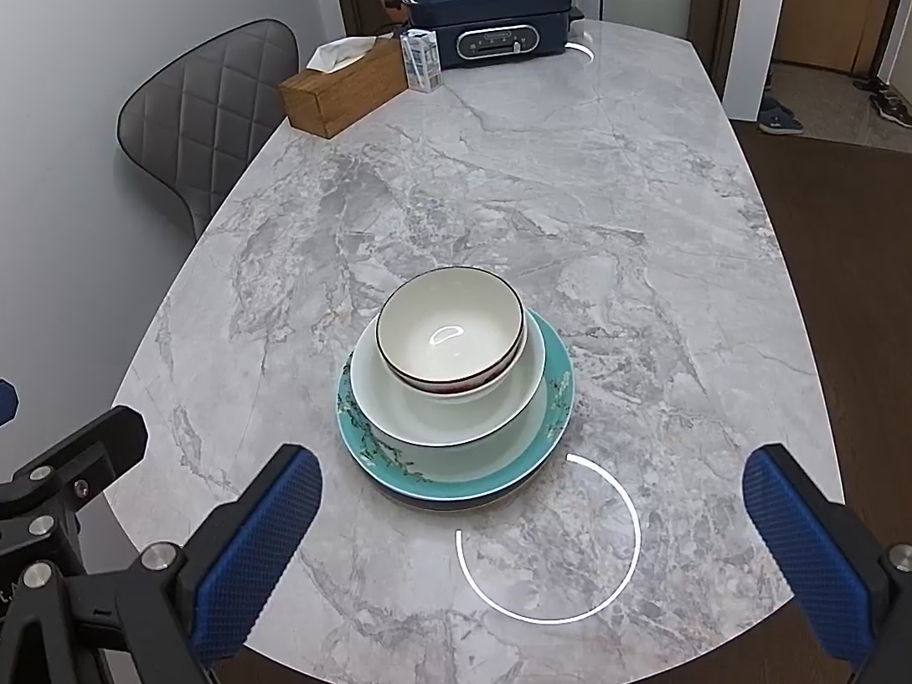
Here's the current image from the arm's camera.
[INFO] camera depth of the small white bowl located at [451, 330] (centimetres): 40.4
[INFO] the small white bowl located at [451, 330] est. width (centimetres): 11.7
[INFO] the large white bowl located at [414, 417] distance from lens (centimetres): 37.9
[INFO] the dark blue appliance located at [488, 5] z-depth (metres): 0.831
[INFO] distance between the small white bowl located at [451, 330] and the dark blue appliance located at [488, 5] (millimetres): 709
